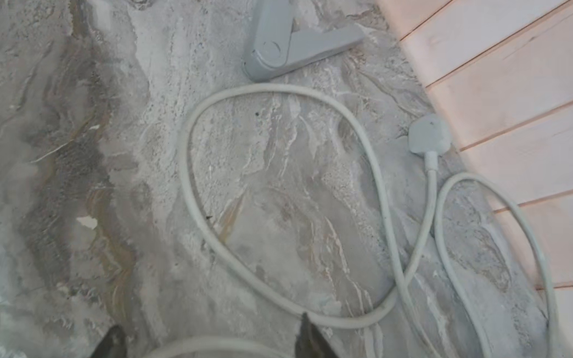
point [561, 291] depth beyond point [2, 284]:
25.1 cm
further back: point [383, 46] or point [331, 80]:
point [383, 46]
point [325, 180] camera range:
32.7 cm
depth reading for point [472, 145]:
45.8 cm
point [528, 216] camera distance:
44.0 cm
